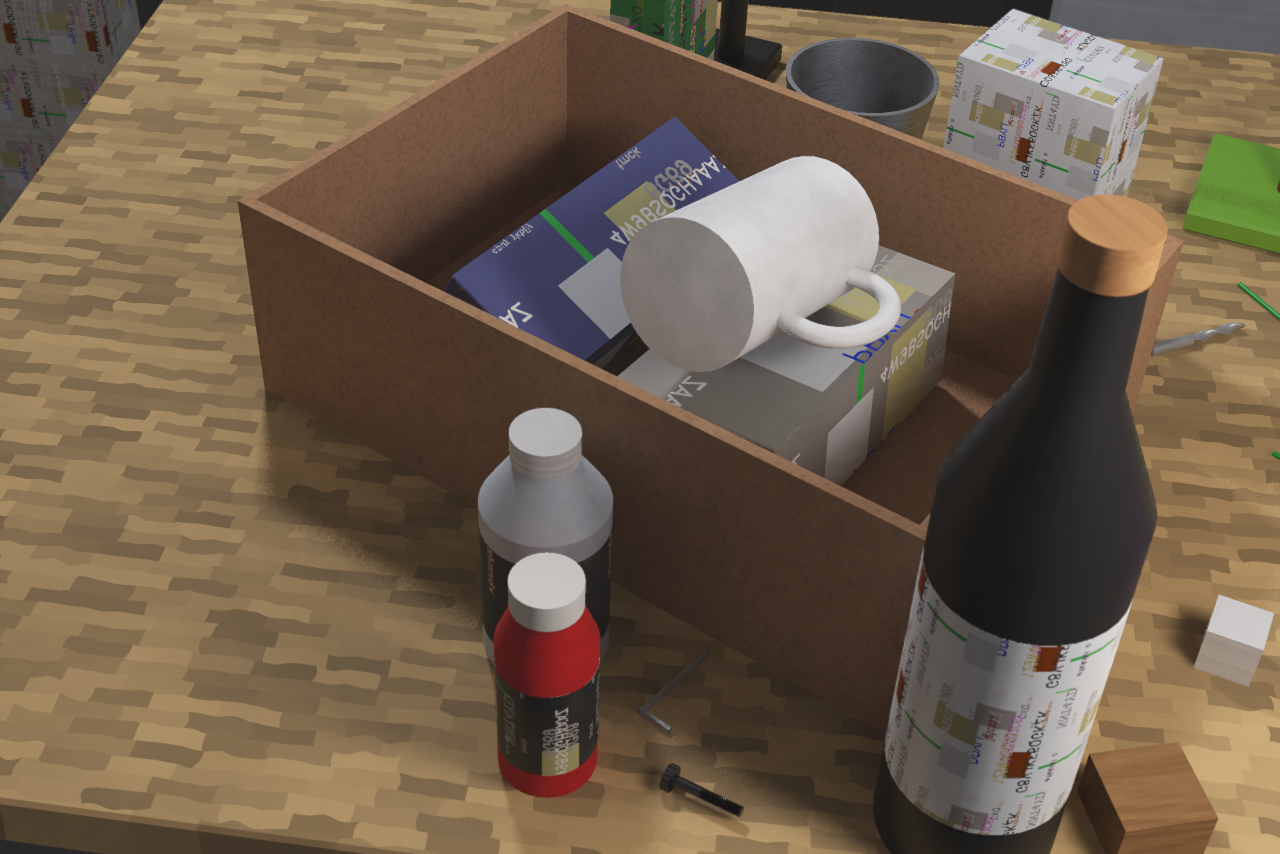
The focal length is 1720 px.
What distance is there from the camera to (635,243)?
2.546 feet

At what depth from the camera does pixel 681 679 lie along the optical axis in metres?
0.772

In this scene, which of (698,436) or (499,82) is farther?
(499,82)

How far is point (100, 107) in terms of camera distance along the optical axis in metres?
1.123

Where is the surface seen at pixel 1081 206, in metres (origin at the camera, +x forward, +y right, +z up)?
(0.531, 0.136, 0.068)

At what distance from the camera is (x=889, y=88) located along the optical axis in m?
1.045

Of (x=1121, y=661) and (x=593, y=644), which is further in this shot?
(x=1121, y=661)

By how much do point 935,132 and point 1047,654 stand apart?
0.602 m

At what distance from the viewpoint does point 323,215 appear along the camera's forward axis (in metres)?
0.886

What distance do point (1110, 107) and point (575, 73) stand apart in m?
0.321

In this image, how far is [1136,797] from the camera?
0.702 meters

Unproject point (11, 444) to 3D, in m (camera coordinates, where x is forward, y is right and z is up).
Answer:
(0.877, -0.320, -0.009)

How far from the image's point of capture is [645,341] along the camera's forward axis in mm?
793

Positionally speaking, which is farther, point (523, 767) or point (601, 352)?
point (601, 352)

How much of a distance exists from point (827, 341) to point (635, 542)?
12.7 centimetres

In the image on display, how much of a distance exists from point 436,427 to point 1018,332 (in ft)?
1.037

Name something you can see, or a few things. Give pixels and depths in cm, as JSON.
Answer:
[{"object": "mug", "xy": [756, 267], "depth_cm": 75.2}]

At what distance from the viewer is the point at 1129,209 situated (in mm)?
531
